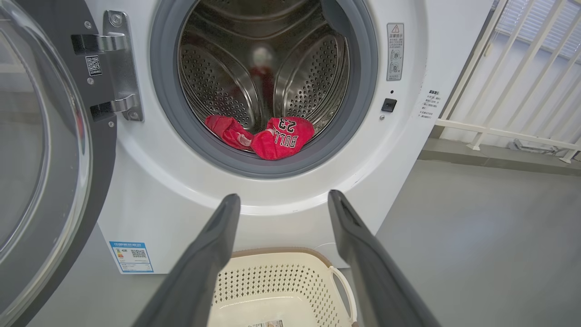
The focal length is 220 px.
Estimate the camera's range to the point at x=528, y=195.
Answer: 1128 mm
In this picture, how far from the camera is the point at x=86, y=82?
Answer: 217 mm
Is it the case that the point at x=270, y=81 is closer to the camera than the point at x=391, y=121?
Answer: No
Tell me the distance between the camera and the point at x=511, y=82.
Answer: 1133 mm
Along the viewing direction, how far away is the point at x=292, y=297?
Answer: 502 mm
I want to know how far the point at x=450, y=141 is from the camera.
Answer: 1370 mm
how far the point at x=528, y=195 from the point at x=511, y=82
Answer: 617 mm
